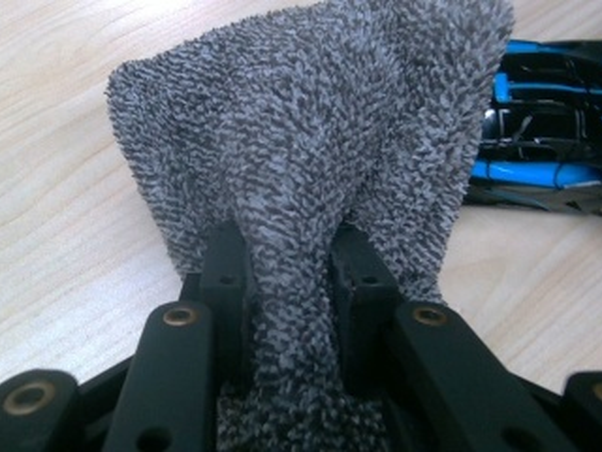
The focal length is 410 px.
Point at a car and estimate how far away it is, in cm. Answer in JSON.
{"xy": [559, 147], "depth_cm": 14.2}
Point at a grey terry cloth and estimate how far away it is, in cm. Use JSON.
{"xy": [296, 125], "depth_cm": 8.8}
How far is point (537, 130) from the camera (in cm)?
14.1
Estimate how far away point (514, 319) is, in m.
0.154
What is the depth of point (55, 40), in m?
0.189
